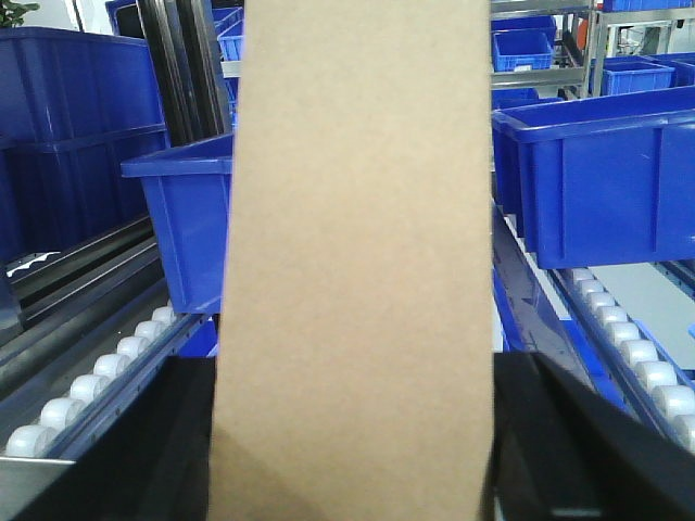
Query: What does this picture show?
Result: A plain tan object fills the middle of the view, with blue plastic bins and roller tracks behind it.
Query: Work out how far the cardboard box at (353, 250) is from the camera's viewpoint.
Result: around 9.0 centimetres
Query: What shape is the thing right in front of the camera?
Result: Roughly a tall rectangle
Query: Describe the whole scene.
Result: A plain tan, upright object stands close to the camera and blocks much of the view, with dark, blurry shapes on both sides of its lower part. Behind it are several blue plastic bins, metal rails and tracks with white rollers. More blue bins sit on shelves in the background.
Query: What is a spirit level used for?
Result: It is used to check whether a surface is perfectly horizontal or vertical.
